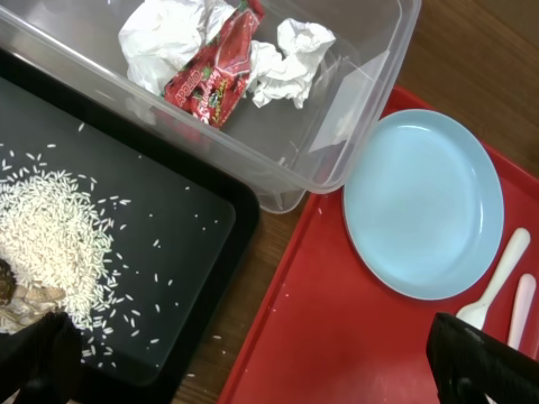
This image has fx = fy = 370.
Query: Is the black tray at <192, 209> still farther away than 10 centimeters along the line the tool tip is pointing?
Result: yes
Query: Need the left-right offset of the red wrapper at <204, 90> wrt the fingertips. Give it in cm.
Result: left: 4
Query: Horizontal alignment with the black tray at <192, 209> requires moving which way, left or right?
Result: left
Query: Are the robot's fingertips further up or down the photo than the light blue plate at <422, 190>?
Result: down
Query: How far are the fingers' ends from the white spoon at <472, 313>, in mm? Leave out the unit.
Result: 352
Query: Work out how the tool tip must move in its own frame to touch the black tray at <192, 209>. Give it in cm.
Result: left: 5, down: 7 and forward: 20
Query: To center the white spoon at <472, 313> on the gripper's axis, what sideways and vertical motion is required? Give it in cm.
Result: right: 22 and down: 19
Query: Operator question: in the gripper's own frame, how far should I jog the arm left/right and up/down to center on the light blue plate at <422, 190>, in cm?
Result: right: 17 and down: 8
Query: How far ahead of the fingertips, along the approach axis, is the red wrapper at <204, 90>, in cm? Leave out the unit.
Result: 24
